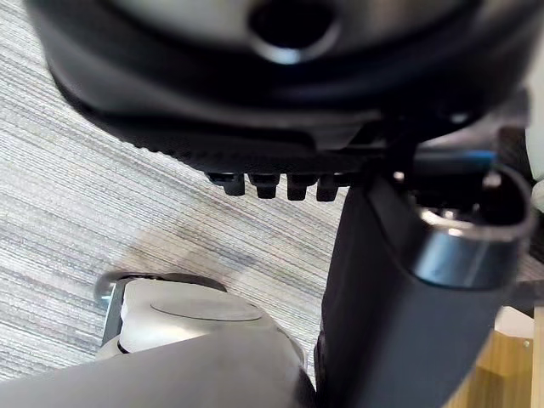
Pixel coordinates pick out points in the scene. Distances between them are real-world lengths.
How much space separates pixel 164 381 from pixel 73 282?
39.8 cm

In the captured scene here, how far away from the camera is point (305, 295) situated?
0.467 m

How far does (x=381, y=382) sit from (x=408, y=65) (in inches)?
2.16

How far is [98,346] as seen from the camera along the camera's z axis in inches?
14.05

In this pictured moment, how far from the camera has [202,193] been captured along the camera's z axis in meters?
0.443

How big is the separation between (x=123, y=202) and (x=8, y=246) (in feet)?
0.508

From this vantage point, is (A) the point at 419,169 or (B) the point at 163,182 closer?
(A) the point at 419,169

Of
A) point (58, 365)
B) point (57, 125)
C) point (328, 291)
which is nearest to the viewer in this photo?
point (328, 291)

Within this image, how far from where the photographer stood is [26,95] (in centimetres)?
38.1

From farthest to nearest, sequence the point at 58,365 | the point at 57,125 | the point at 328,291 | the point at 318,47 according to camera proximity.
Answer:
the point at 57,125 > the point at 58,365 > the point at 328,291 > the point at 318,47

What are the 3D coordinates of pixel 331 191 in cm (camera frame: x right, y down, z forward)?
(2.0, -1.1, 10.5)

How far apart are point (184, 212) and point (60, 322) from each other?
0.224m

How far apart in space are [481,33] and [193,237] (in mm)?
431

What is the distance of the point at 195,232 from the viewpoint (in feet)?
1.397

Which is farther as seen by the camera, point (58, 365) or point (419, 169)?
point (58, 365)

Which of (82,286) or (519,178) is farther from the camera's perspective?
(82,286)

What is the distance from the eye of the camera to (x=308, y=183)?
0.101 m

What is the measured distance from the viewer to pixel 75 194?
1.246ft

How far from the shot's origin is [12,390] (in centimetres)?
7.0

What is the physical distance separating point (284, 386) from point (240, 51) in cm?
9.0

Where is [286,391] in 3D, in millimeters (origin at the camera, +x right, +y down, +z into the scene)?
(1, 54, 78)

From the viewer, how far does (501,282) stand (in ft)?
0.122

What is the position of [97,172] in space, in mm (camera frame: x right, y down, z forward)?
(-290, -71, 394)
